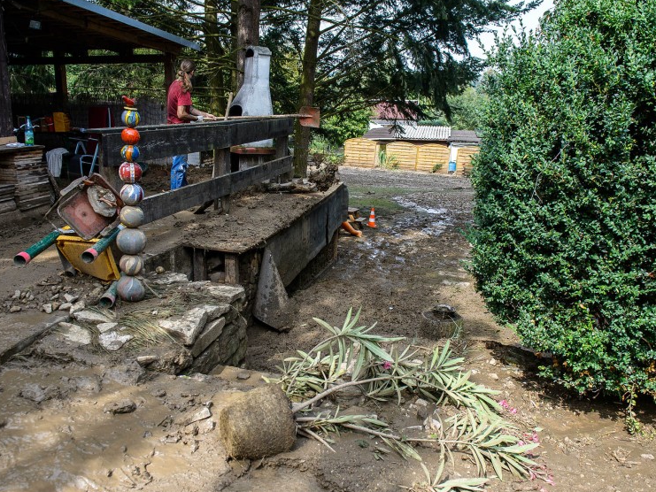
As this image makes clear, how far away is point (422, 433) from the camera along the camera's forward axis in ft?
12.2

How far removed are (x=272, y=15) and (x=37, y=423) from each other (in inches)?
480

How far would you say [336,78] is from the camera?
13.6 meters

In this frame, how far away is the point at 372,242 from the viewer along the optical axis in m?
12.6

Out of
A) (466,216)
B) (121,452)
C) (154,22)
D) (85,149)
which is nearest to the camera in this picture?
(121,452)

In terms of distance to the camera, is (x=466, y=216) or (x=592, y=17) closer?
(x=592, y=17)

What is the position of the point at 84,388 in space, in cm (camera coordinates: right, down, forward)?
(-147, 86, 327)

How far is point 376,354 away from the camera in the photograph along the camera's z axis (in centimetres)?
395

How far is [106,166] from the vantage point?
14.3 ft

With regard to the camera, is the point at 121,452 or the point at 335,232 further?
the point at 335,232

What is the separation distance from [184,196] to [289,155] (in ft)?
12.1

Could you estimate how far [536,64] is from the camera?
14.7ft

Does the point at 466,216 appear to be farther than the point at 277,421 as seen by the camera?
Yes

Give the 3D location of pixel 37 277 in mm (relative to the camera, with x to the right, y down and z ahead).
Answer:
(-2440, 264, 4566)

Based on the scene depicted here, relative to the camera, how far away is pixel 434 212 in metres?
16.9

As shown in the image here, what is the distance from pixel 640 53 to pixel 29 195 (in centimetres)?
680

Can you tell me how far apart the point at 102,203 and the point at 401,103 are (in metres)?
10.4

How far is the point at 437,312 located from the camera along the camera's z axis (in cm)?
646

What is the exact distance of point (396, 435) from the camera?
11.5 ft

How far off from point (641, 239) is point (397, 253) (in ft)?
24.9

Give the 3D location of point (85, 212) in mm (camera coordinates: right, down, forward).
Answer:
(-1906, -261, 4281)

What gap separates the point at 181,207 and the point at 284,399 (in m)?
2.95

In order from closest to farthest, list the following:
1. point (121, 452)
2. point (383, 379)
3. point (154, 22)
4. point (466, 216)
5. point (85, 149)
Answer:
point (121, 452) < point (383, 379) < point (85, 149) < point (154, 22) < point (466, 216)
